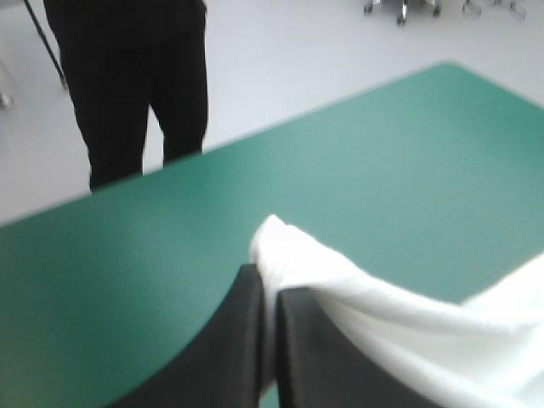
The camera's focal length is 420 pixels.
Comparing pixel x=478, y=185 and pixel x=400, y=122, the smaller distance from the camera belongs to pixel x=478, y=185.
Comparing pixel x=442, y=185 and pixel x=298, y=287, the smaller distance from the camera belongs to pixel x=298, y=287.
Comparing pixel x=210, y=162 and pixel x=312, y=353, the smaller distance from the camera belongs to pixel x=312, y=353.
The range from the camera to pixel x=504, y=145 is 712 mm.
In the real scene, pixel x=478, y=185 and pixel x=312, y=353 are separated by 661 mm, point to point.
distance from pixel x=298, y=287 to pixel x=442, y=185 is roughly 619 mm
